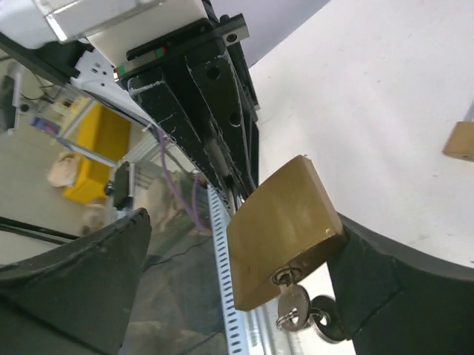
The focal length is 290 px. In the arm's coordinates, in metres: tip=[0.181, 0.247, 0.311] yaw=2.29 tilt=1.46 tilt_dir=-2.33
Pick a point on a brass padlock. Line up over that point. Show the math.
Brass padlock: at (286, 227)
Where the gripper would land: (244, 218)
Gap right in the picture ≈ 0.029 m
Gap up in the picture ≈ -0.015 m
Picture right, in the arm's axes = (cos(yaw), sin(yaw)) = (cos(2.29), sin(2.29)) = (-0.659, 0.752)
Picture up, in the arm's axes = (-sin(yaw), cos(yaw)) = (-0.752, -0.659)
Move = gap right * picture right + gap up * picture up = 0.029 * (-0.659, 0.752) + (-0.015) * (-0.752, -0.659) = (-0.008, 0.032) m
New position = tip + move = (0.181, 0.247) + (-0.008, 0.032) = (0.173, 0.279) m
Length of the move = sqrt((-0.008)^2 + 0.032^2) = 0.033 m
Lined up to begin with (within 0.02 m)? 0.033 >= 0.02, so no
